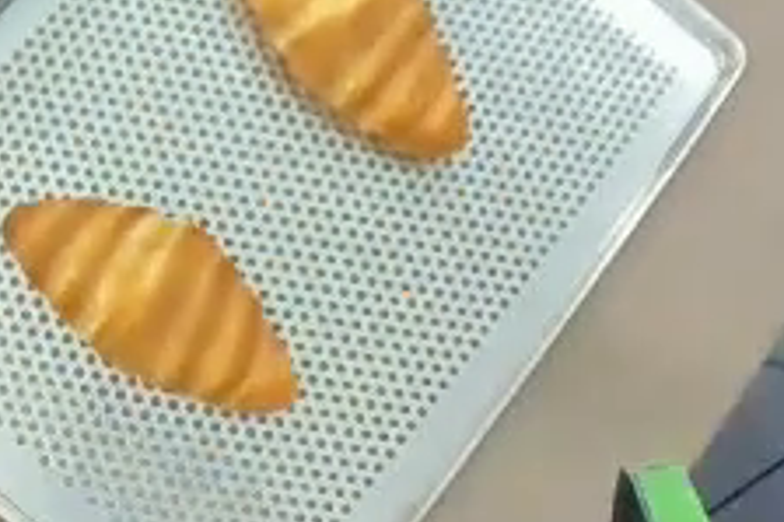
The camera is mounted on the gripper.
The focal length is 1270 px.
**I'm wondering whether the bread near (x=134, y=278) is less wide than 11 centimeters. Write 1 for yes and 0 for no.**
1

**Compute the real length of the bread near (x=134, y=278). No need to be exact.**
About 13 centimeters.

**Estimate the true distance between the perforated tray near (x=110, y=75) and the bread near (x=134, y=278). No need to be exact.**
About 11 centimeters.

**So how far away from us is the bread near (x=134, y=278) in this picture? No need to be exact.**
About 53 centimeters.

